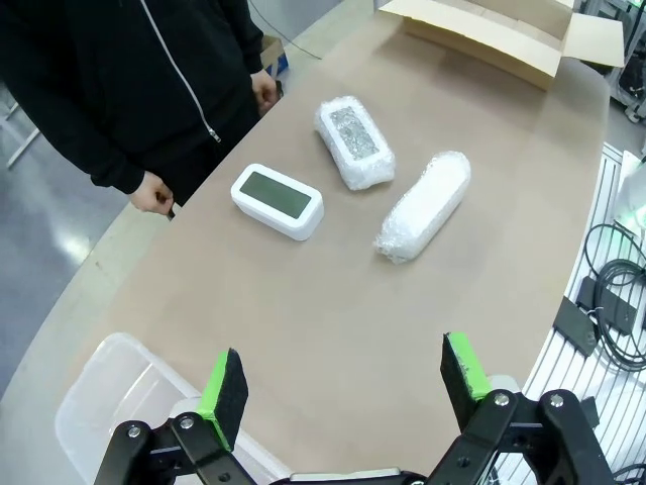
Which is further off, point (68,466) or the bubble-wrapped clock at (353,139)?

Point (68,466) is further away.

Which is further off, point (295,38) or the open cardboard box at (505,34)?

Point (295,38) is further away.

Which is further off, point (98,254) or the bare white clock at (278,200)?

Point (98,254) is further away.

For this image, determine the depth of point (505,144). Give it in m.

I'd estimate 0.568 meters.

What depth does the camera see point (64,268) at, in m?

Somewhere near 1.612 meters.

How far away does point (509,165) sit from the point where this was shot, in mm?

552 millimeters.

